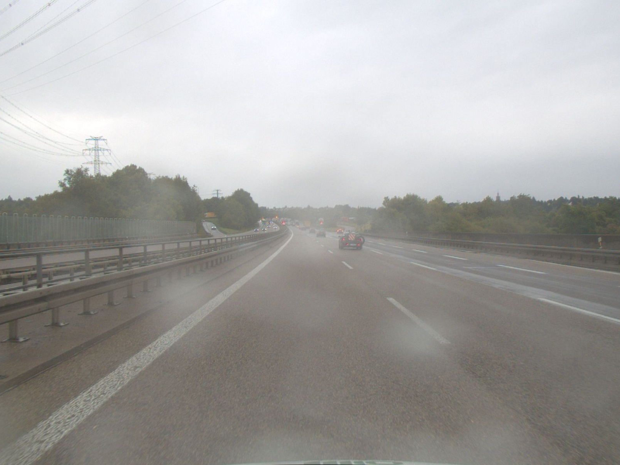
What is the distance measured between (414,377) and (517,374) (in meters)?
1.17

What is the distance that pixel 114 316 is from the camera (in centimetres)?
1099

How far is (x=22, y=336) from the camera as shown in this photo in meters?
8.67

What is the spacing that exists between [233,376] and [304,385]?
3.06ft

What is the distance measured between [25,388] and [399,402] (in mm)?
3646

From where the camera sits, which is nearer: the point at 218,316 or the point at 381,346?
the point at 381,346

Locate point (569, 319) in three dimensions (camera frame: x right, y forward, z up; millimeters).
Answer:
(4832, 11572, -1538)

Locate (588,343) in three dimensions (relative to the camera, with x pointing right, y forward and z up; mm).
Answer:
(4031, 8982, -1531)

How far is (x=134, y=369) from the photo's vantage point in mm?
7211

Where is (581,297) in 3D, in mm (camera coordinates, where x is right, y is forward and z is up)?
(6684, 15299, -1522)

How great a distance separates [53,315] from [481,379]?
6.24 metres

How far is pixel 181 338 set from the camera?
9.23m

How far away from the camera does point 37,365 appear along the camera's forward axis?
23.1 ft

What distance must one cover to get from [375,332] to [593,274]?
683 inches

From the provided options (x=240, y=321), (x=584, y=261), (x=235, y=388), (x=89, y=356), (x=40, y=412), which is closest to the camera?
(x=40, y=412)

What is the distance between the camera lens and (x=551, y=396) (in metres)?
6.04

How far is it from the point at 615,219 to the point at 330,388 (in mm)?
26374

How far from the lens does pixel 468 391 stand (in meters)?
6.17

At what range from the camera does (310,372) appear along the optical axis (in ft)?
23.1

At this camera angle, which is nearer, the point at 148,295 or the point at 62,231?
the point at 148,295

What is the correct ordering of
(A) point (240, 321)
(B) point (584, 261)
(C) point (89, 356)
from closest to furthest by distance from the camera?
(C) point (89, 356) < (A) point (240, 321) < (B) point (584, 261)

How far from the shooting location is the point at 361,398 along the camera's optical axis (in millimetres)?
5975

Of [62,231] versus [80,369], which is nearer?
[80,369]
